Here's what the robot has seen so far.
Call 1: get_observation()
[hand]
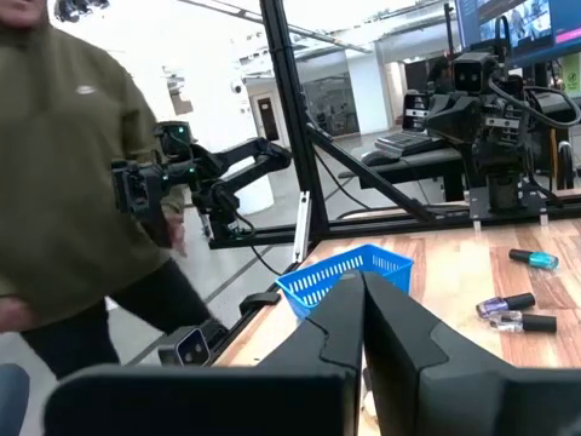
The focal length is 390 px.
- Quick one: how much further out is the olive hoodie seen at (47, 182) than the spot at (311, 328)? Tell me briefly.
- It's 0.641 metres deeper.
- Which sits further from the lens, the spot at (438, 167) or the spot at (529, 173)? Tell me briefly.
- I'd go with the spot at (438, 167).
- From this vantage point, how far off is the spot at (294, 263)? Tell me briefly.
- The depth is 0.739 metres.
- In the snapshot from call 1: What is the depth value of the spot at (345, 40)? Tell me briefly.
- Close to 4.519 metres.
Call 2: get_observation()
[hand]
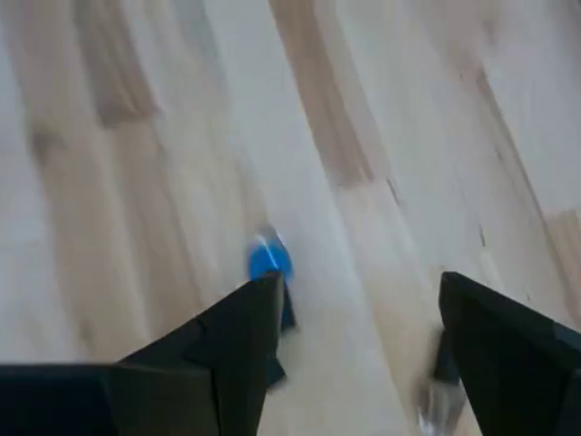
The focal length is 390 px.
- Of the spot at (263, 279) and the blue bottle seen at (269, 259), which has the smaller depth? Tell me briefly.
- Going with the spot at (263, 279).
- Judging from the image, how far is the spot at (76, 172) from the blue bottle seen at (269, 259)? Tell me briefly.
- My estimate is 0.139 metres.
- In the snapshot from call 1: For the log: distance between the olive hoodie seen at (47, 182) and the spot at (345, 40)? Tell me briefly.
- Looks like 4.433 metres.
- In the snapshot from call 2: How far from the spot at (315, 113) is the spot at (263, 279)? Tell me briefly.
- 0.194 metres
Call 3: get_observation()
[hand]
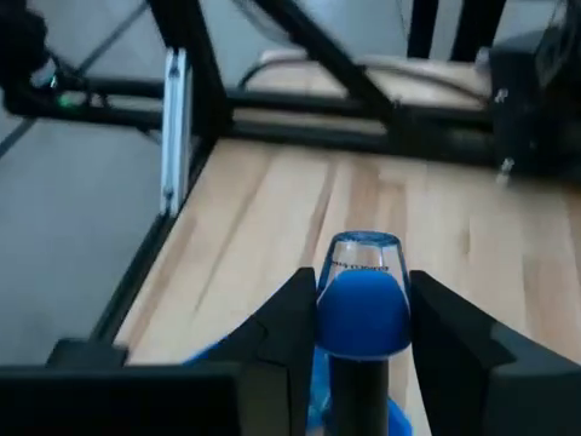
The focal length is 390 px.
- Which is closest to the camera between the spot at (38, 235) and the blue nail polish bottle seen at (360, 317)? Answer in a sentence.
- The nearer one is the blue nail polish bottle seen at (360, 317).
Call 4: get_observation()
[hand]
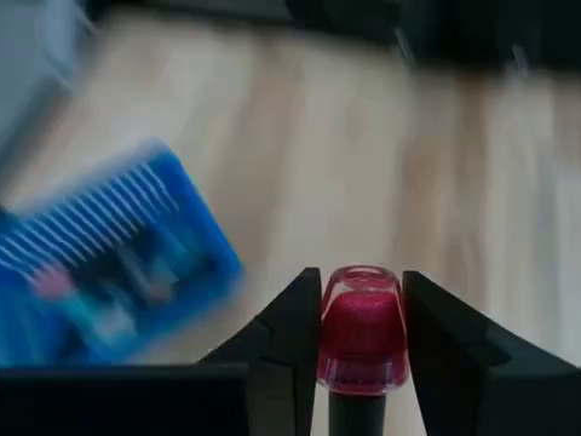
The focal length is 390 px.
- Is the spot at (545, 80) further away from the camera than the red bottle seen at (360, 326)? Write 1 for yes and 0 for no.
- 1
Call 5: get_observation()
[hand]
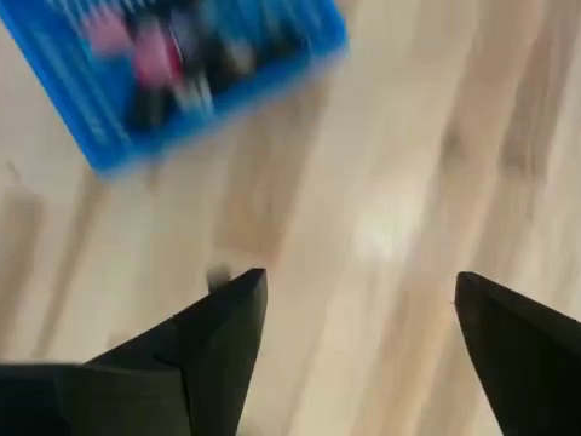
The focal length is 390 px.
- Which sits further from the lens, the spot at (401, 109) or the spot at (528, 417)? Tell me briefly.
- The spot at (401, 109).
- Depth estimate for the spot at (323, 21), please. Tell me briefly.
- Somewhere near 0.223 metres.
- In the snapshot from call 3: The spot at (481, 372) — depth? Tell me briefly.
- 0.058 metres, roughly.
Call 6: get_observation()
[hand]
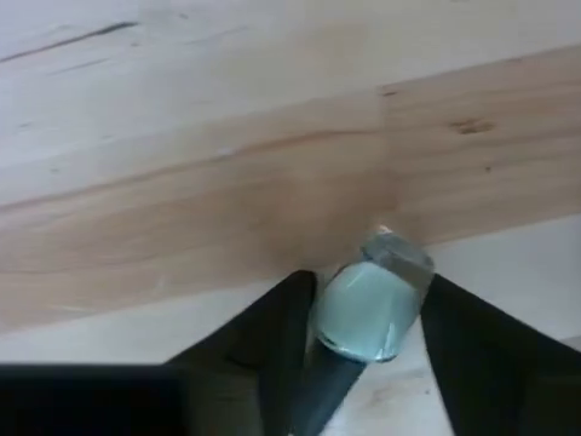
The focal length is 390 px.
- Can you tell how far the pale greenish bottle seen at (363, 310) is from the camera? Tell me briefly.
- It's roughly 0.089 metres from the lens.
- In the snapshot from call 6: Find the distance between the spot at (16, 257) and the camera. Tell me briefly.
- The depth is 0.101 metres.
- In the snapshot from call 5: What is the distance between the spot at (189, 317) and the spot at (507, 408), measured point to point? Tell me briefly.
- 0.067 metres
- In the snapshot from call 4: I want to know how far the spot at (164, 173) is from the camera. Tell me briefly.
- Close to 0.292 metres.
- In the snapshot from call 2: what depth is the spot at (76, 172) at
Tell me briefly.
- 0.265 metres from the camera.
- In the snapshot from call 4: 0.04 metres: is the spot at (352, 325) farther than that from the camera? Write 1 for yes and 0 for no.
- 1
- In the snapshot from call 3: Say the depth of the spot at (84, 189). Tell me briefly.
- 1.627 metres from the camera.
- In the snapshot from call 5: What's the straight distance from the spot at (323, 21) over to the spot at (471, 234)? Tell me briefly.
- That's roughly 0.176 metres.
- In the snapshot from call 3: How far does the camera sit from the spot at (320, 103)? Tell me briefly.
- The depth is 0.462 metres.
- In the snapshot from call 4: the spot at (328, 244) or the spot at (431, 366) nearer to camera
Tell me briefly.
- The closer one is the spot at (431, 366).
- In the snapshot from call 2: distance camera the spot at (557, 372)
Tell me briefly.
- The depth is 0.056 metres.
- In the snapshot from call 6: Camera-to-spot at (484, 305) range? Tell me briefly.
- Close to 0.077 metres.
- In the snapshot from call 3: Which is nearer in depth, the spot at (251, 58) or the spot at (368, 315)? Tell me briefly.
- The spot at (368, 315) is nearer.
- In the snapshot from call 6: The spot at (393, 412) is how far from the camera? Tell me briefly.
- Roughly 0.123 metres from the viewpoint.
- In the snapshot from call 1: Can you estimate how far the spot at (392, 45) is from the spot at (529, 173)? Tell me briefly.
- Approximately 4.348 metres.
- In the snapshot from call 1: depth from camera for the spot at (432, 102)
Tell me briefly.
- About 0.536 metres from the camera.
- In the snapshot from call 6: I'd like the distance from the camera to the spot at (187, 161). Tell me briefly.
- About 0.091 metres.
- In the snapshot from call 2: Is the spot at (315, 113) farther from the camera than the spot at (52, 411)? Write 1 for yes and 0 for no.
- 1
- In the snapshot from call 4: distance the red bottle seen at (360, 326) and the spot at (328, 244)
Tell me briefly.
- Somewhere around 0.218 metres.
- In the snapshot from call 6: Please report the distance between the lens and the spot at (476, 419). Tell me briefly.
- It's 0.067 metres away.
